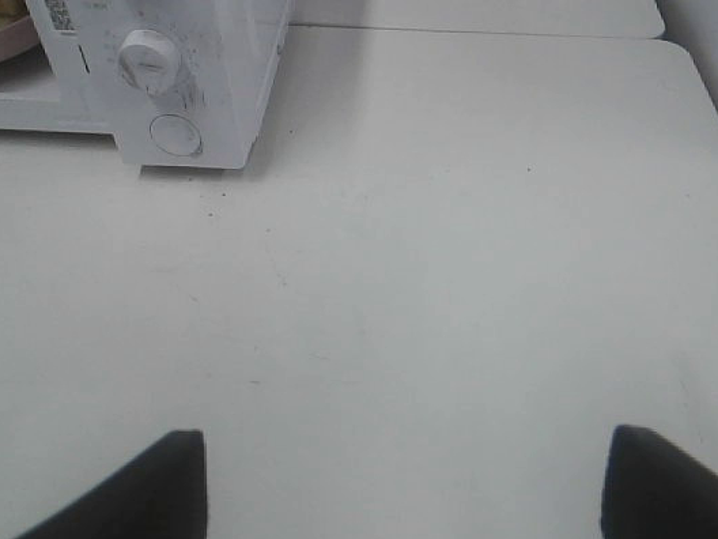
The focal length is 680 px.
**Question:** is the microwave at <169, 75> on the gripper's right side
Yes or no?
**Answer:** no

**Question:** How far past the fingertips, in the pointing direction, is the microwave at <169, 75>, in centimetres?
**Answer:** Something like 36.2 cm.

